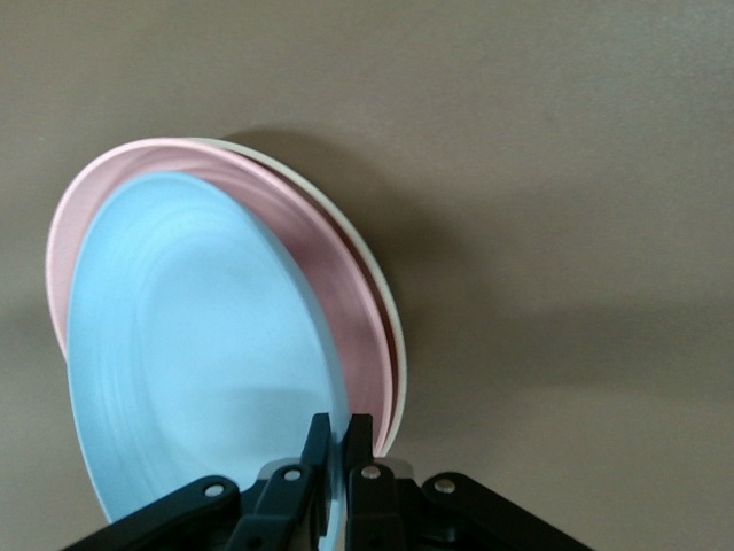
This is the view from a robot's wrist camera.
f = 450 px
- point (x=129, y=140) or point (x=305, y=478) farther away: point (x=129, y=140)
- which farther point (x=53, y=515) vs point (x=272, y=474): point (x=53, y=515)
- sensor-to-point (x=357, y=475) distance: 11.6cm
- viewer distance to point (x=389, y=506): 9.8cm
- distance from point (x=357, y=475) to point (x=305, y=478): 1.4cm
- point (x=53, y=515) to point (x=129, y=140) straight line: 34.9cm
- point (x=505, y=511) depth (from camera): 9.9cm
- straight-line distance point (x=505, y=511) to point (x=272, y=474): 6.0cm
